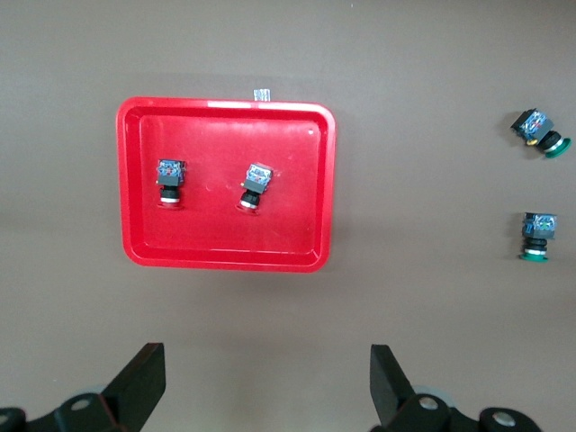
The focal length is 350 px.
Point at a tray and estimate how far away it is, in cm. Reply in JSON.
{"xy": [224, 256], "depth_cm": 57.8}
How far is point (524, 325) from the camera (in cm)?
60.8
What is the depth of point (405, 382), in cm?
11.8
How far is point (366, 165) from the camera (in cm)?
55.9
